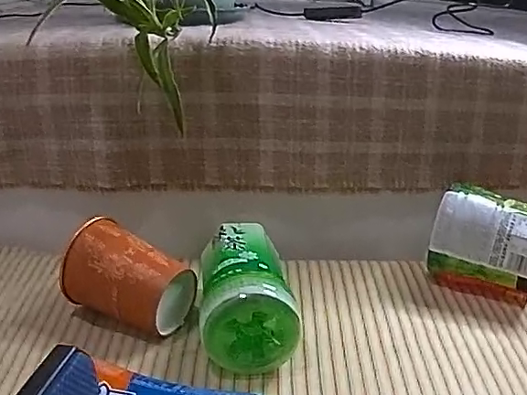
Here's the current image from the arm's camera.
**Question:** If the image centre were the origin and the x-axis pointed left, would the orange cup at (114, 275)'s x value be positive or negative?
A. negative
B. positive
**Answer:** B.

**Question:** If the orange cup were pushed sideways toward the image's middle, would it go left or right?
A. right
B. left
**Answer:** A.

